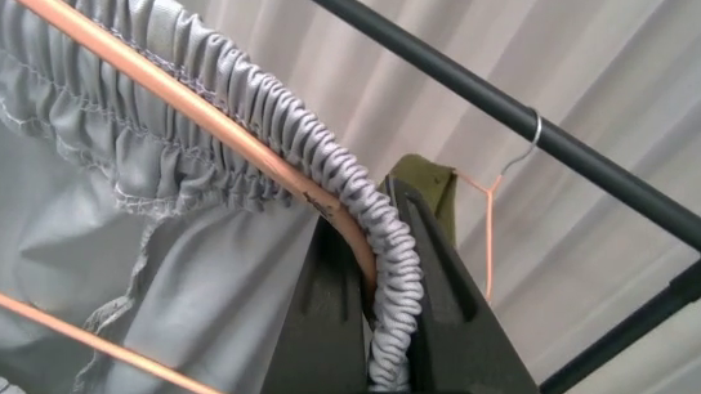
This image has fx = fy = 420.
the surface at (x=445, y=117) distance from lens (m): 1.14
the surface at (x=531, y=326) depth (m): 1.22
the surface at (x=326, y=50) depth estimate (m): 1.25
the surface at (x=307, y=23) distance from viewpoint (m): 1.26
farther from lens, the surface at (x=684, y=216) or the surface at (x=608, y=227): surface at (x=608, y=227)
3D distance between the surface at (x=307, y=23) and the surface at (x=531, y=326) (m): 1.11
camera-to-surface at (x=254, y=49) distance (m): 1.32
